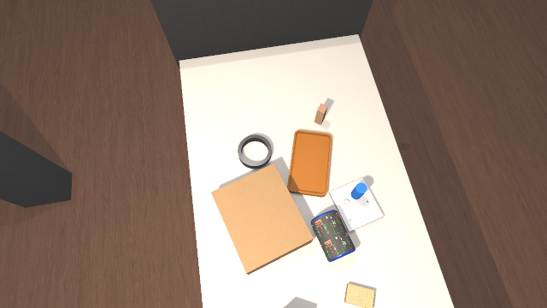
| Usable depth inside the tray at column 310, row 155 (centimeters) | 1 |
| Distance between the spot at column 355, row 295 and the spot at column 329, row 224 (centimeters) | 18 |
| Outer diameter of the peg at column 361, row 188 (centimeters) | 3 |
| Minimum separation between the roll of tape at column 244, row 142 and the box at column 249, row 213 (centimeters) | 3 |
